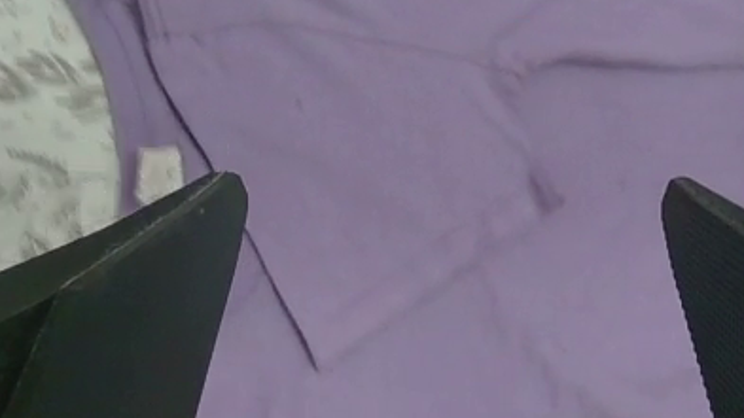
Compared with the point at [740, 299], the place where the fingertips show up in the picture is higher.
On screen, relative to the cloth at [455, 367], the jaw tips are higher.
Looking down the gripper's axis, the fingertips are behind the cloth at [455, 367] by 0.067 m.
